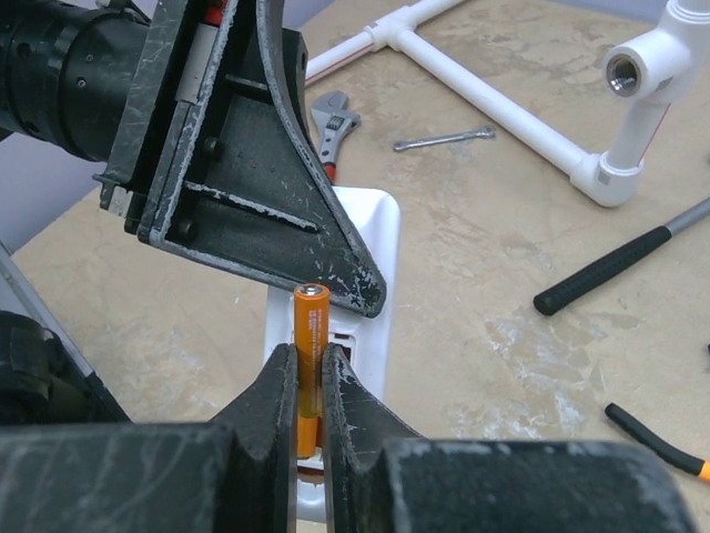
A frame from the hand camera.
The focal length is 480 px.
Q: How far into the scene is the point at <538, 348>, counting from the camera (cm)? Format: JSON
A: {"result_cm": 39.3}
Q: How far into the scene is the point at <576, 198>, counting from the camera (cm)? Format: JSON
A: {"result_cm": 46.7}
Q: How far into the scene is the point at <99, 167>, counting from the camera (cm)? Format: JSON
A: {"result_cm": 61.7}
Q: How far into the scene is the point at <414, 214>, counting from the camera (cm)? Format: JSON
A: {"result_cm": 48.6}
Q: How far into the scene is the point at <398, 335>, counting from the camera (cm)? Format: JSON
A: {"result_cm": 41.7}
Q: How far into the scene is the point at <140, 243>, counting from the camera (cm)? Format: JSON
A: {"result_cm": 52.5}
